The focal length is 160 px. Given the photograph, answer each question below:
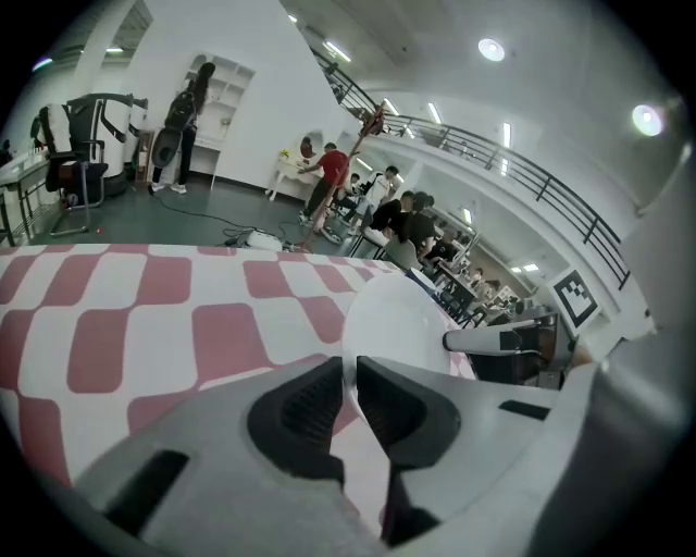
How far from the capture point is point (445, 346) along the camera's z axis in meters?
0.17

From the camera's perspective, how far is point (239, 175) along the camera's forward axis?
92.98 inches

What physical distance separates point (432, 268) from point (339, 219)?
268.7 cm

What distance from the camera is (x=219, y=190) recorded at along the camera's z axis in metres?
1.97

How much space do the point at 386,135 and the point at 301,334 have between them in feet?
19.06

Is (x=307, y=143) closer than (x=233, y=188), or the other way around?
(x=233, y=188)

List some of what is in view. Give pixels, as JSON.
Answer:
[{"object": "plate", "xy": [396, 320]}]

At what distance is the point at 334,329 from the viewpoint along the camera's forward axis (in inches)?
9.21

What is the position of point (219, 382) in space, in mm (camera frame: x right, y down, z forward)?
(-113, 91, 106)

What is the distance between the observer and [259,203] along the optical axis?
2.34 m

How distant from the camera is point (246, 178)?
2477mm

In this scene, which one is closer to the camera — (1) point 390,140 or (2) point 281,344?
(2) point 281,344

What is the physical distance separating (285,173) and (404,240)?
8.074 feet

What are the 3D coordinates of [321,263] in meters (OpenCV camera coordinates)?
(-0.063, -0.031, 0.362)

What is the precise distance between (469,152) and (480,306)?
3.92 meters

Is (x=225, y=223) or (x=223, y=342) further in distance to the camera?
(x=225, y=223)

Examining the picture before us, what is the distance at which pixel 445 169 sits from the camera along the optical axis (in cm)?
314.2

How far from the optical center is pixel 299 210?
307.6 cm
